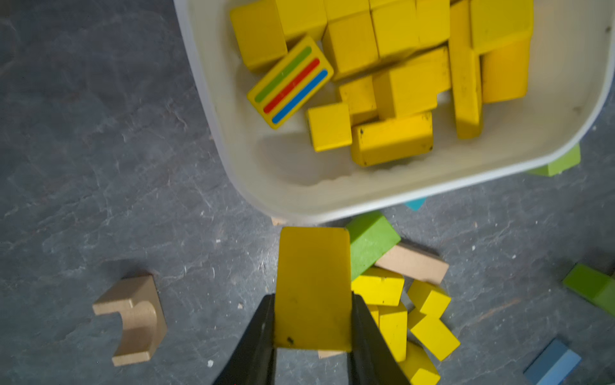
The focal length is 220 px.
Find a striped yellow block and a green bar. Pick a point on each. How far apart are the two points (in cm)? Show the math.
Striped yellow block: pixel (302, 72), depth: about 14.4 cm
Green bar: pixel (304, 54), depth: about 14.2 cm
Difference across the image: about 1.0 cm
Depth difference = 14.4 - 14.2 = 0.2 cm
Total distance = sqrt(difference across the image^2 + depth difference^2) = sqrt(1.0^2 + 0.2^2) = 1.0 cm
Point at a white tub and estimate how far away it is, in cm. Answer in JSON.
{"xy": [558, 113], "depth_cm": 14.9}
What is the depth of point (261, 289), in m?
0.210
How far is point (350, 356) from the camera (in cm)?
8.4
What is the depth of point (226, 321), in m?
0.214
